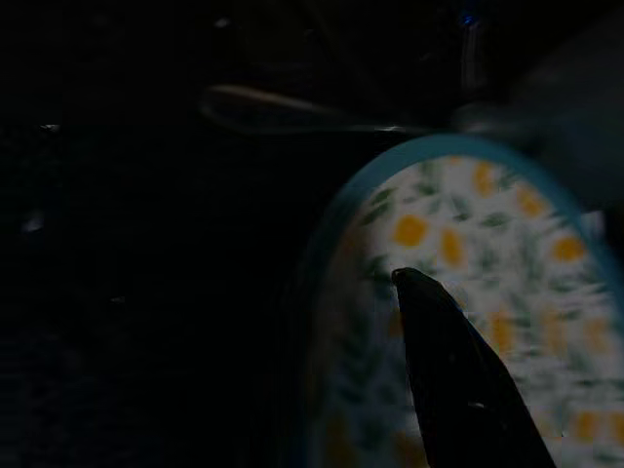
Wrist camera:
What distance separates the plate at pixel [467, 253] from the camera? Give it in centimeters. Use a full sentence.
From where the picture was taken, the plate at pixel [467, 253] is about 17.1 cm away.
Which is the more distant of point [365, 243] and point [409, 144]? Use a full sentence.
Of point [365, 243] and point [409, 144], the more distant from the viewpoint is point [409, 144].
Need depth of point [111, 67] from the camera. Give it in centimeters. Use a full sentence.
Along the camera's viewing axis, point [111, 67] is 13.5 cm out.
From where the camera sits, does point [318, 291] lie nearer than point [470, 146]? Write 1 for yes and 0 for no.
1
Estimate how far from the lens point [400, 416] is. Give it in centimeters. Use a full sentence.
Along the camera's viewing axis, point [400, 416] is 12.9 cm out.
